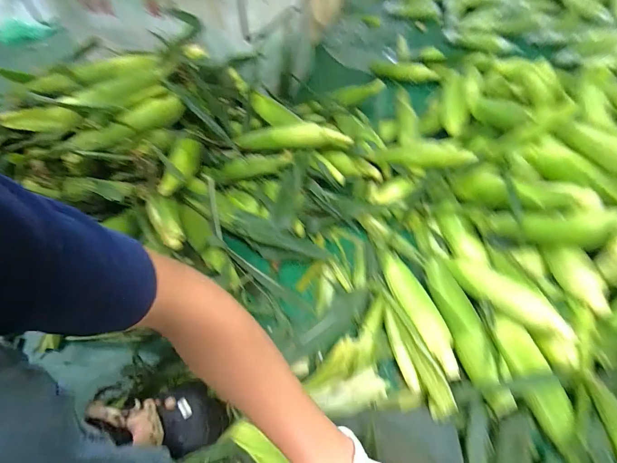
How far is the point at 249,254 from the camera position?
66.2 cm

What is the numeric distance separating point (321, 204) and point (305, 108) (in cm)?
34.5

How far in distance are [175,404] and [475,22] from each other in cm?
163.8

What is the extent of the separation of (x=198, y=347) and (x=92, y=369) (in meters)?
0.391

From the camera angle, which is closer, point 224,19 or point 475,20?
point 224,19

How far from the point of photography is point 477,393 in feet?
1.433

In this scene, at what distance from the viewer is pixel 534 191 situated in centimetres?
53.3

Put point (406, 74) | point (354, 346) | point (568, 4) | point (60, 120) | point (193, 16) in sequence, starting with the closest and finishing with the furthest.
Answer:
point (354, 346) < point (60, 120) < point (193, 16) < point (406, 74) < point (568, 4)

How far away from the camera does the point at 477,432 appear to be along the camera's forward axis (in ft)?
1.370

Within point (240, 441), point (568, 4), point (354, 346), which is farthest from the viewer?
point (568, 4)

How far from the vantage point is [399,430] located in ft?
1.407

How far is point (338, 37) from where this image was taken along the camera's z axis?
3.303ft

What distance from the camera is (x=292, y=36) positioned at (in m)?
0.744

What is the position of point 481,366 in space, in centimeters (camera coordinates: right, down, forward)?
(24.8, 19.3, 45.5)

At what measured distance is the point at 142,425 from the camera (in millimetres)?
396

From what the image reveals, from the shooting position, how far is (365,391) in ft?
1.508

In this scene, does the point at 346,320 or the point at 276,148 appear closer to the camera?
the point at 346,320

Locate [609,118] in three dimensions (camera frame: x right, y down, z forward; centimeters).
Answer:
(54.8, -20.7, 58.0)

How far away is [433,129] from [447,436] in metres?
0.702

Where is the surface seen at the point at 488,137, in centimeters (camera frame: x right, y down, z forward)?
(38.6, -20.3, 68.4)

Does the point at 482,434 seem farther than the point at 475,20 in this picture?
No

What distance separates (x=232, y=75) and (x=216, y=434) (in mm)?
700

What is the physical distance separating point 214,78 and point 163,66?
0.106 m
